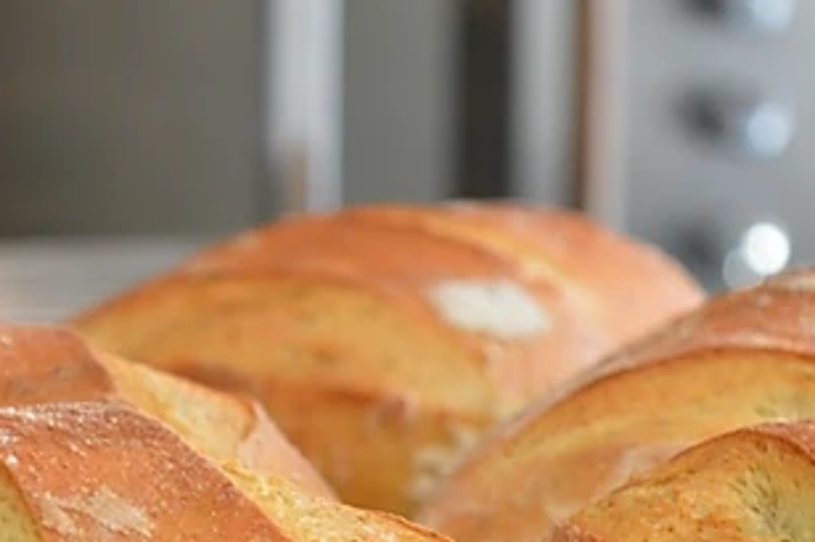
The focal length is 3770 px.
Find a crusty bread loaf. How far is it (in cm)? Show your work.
Pixel: (398, 326)
Opposite edges: (96, 342), (699, 294)
Apparent size = √((699 − 96)² + (342 − 294)²) = 605 px
Physical size ≈ 22.5 cm
Distance from the camera = focal length × physical size ÷ apparent size = 3770 × 22.5 ÷ 605 = 140.2 cm
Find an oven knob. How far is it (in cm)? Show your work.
Pixel: (734, 249)
Opposite edges: (676, 252), (792, 249)
Apparent size = √((792 − 676)² + (252 − 249)²) = 116 px
Physical size ≈ 6.7 cm
Distance from the camera = focal length × physical size ÷ apparent size = 3770 × 6.7 ÷ 116 = 217.8 cm
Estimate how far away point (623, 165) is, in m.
2.148
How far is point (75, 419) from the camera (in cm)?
114.4
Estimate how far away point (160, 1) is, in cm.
235.9
